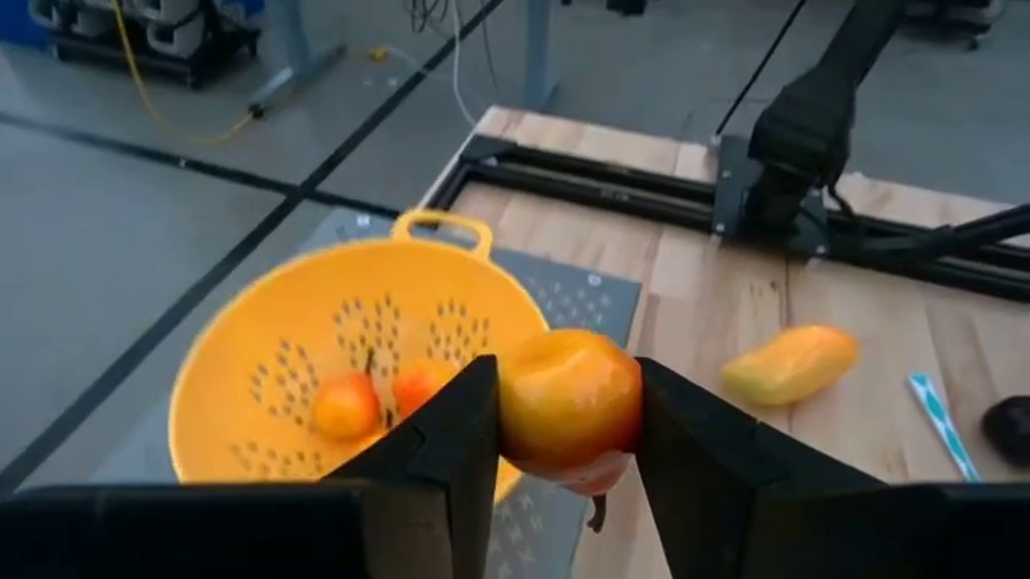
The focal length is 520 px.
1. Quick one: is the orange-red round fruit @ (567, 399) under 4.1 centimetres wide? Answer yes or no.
yes
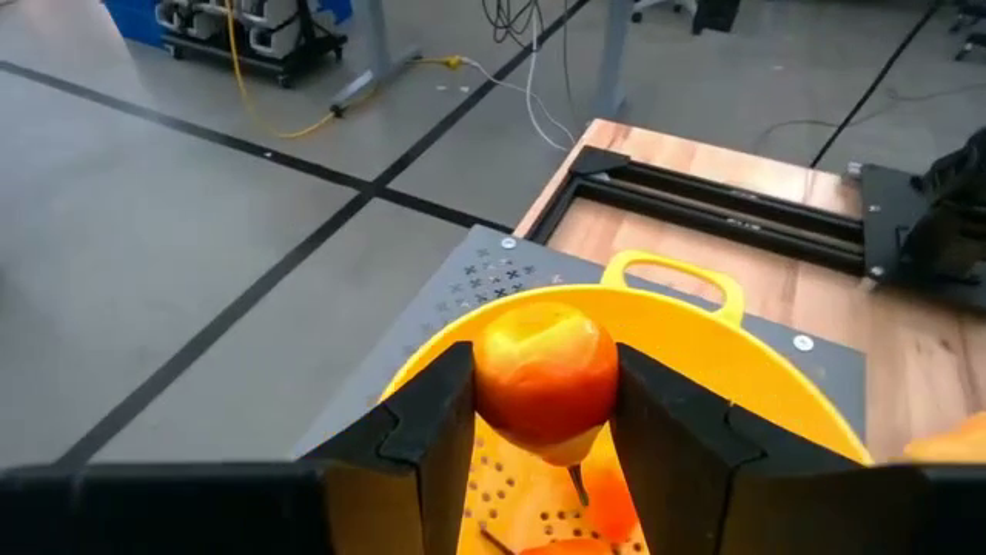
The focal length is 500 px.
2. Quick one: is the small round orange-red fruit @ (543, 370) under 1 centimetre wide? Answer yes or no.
no
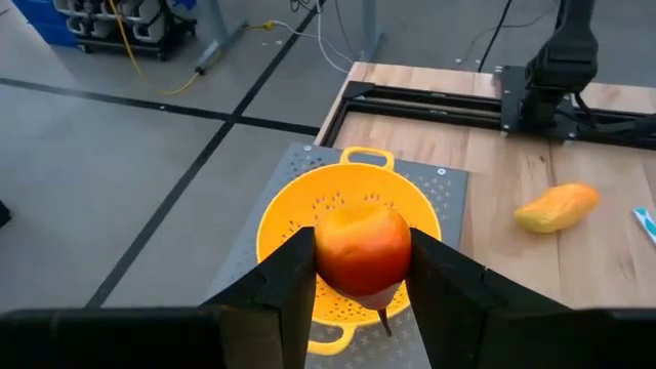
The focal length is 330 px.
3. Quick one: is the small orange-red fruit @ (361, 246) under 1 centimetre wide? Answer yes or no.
no
